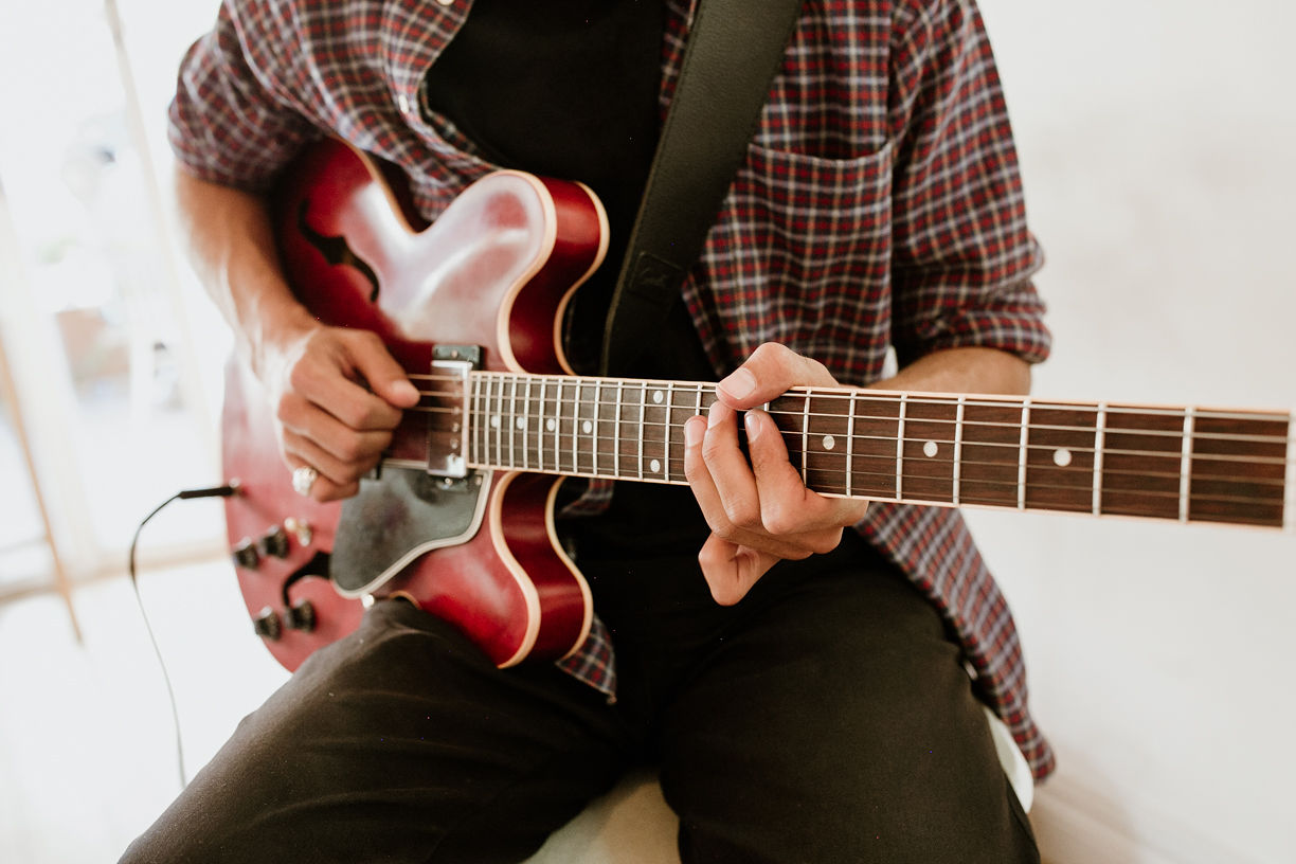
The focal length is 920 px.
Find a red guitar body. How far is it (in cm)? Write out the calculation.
Position in the image: (414, 317)
Edge pixels: (343, 635), (464, 192)
Apparent size = sqrt((464 - 343)^2 + (635 - 192)^2) = 459 px
True size: about 28.9 cm
Depth = focal length * true size / apparent size = 920 * 28.9 / 459 = 57.9 cm
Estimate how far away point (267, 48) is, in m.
0.645
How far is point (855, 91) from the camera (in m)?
0.513
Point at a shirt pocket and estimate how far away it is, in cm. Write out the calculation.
Position in the image: (804, 256)
Edge pixels: (798, 349), (811, 156)
Apparent size = sqrt((811 - 798)^2 + (349 - 156)^2) = 193 px
True size: about 11.4 cm
Depth = focal length * true size / apparent size = 920 * 11.4 / 193 = 54.3 cm
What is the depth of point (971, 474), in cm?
36.9
